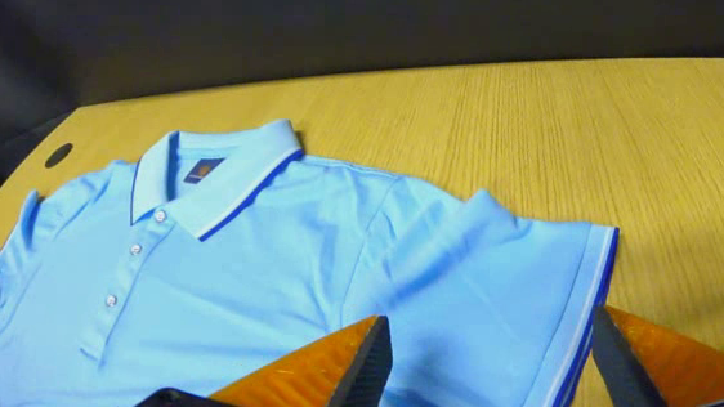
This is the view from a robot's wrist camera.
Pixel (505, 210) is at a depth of 22.6 cm.
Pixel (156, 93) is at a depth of 50.4 cm.
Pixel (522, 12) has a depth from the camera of 30.2 cm.
